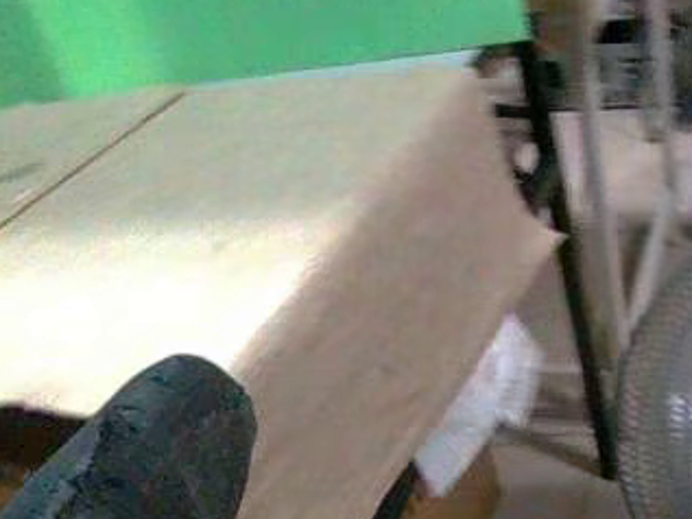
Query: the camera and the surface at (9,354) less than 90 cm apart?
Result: Yes.
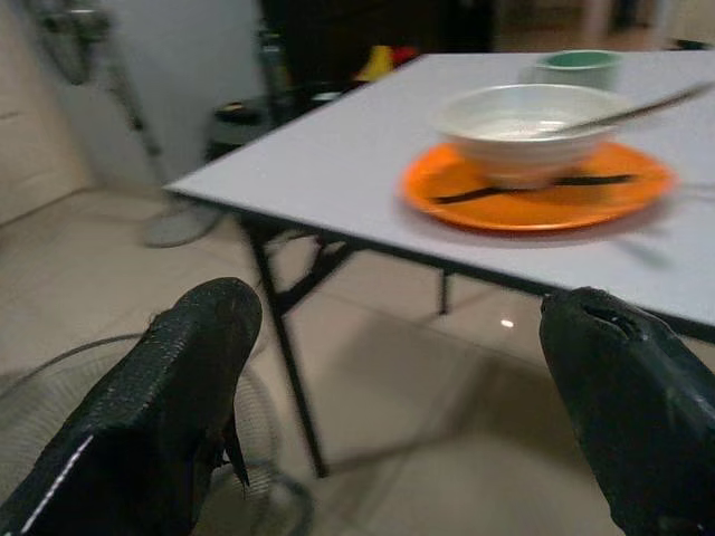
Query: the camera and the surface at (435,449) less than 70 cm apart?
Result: No.
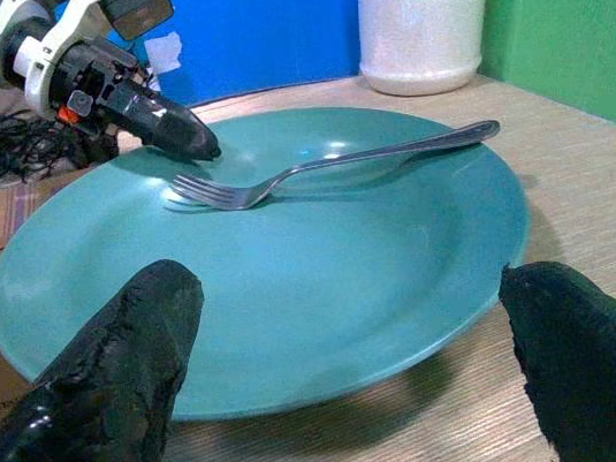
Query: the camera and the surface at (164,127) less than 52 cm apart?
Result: Yes.
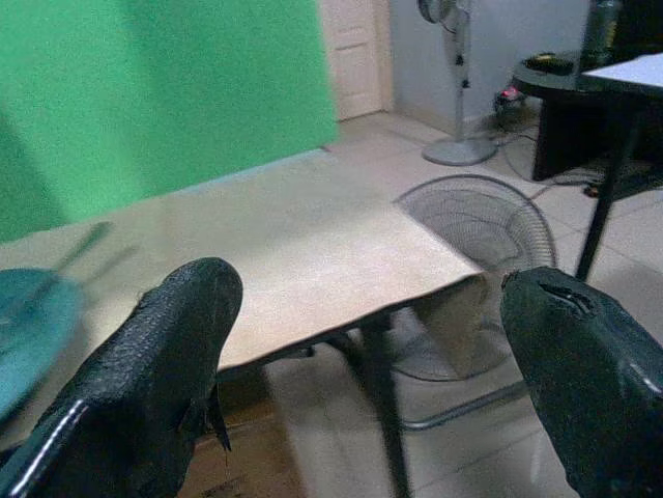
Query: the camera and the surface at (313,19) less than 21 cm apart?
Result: No.
